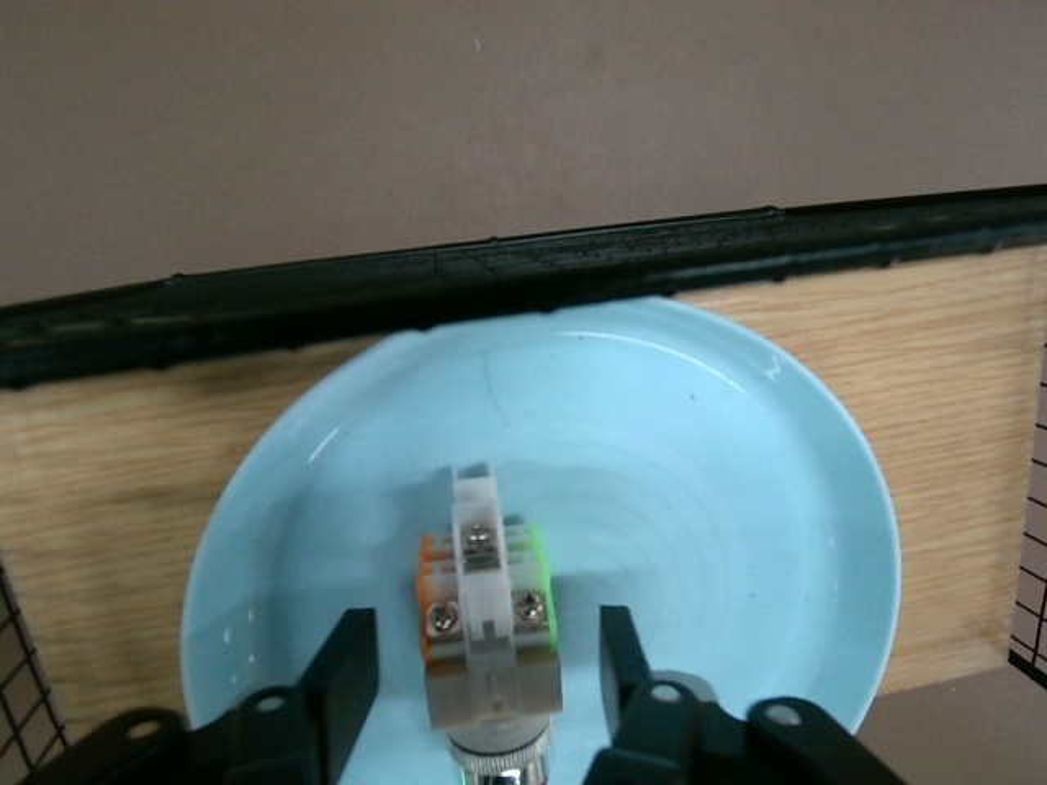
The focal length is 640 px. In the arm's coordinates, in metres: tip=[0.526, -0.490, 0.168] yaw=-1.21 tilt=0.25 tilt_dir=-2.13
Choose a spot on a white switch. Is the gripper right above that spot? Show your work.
White switch: pixel (486, 607)
Spot straight below the gripper: (489, 639)
Offset right in the picture ≈ -0.002 m
Offset up in the picture ≈ 0.023 m
Picture right, in the arm's axes = (cos(yaw), sin(yaw)) = (cos(-1.21), sin(-1.21)) = (0.353, -0.936)
Picture up, in the arm's axes = (-sin(yaw), cos(yaw)) = (0.936, 0.353)
Move = offset right · picture right + offset up · picture up = -0.002 · (0.353, -0.936) + 0.023 · (0.936, 0.353) = (0.021, 0.010) m
Target = tip + move = (0.526, -0.490) + (0.021, 0.010) = (0.547, -0.480) m
Length of the move = √(0.021² + 0.010²) = 0.023 m
Lined up (within 0.02 m)? 0.023 ≥ 0.02, so no
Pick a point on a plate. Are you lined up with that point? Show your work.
Plate: pixel (722, 473)
Spot straight below the gripper: (489, 639)
Offset right in the picture ≈ 0.068 m
Offset up in the picture ≈ 0.034 m
Picture right, in the arm's axes = (cos(yaw), sin(yaw)) = (cos(-1.21), sin(-1.21)) = (0.353, -0.936)
Picture up, in the arm's axes = (-sin(yaw), cos(yaw)) = (0.936, 0.353)
Move = offset right · picture right + offset up · picture up = 0.068 · (0.353, -0.936) + 0.034 · (0.936, 0.353) = (0.056, -0.052) m
Target = tip + move = (0.526, -0.490) + (0.056, -0.052) = (0.582, -0.542) m
Length of the move = √(0.056² + (-0.052)²) = 0.076 m
Lined up (within 0.02 m)? 0.076 ≥ 0.02, so no
